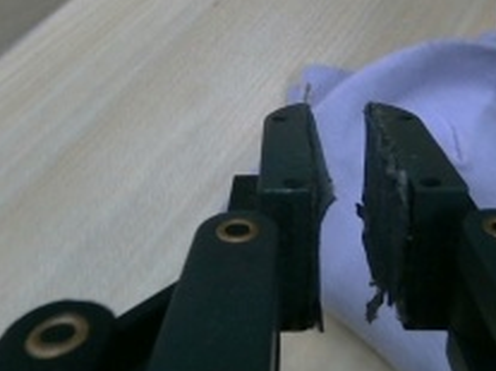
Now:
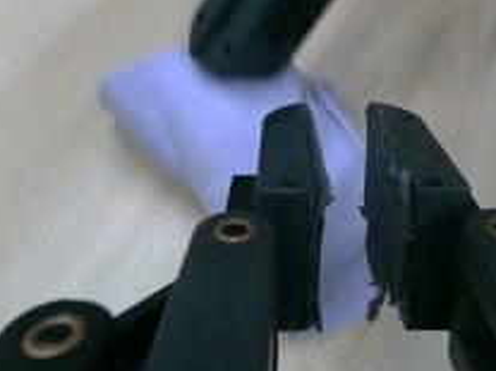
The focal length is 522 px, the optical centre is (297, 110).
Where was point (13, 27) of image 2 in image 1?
out of view
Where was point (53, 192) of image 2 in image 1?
[229, 154]
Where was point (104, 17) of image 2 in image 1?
out of view
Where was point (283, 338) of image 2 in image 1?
hidden
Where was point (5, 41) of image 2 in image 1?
out of view
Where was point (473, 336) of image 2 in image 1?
on the gripper
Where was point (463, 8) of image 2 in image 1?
out of view
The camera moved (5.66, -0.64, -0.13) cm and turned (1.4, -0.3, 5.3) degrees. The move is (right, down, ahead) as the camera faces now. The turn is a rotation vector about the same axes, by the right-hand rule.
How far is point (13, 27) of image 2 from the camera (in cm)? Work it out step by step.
In image 1: out of view, so can't triangulate
Depth ≈ 19.2 cm
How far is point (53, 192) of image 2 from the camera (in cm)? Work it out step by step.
In image 1: (229, 154)
Lens distortion: small
Without the rotation = (229, 154) rotated by (-1.4, 0.3, -5.3) degrees = (237, 173)
Disparity in x = 237 - 53 = 184 px
Pixels from centre = 237 - 297 = -60 px
Depth = (focal length * move right - pixels from centre * move ahead) / disparity = (522 * 5.66 - (-60) * (-0.13)) / 184 = (2954.52 - 7.8) / 184 = 2946.72 / 184 = 16.0 cm
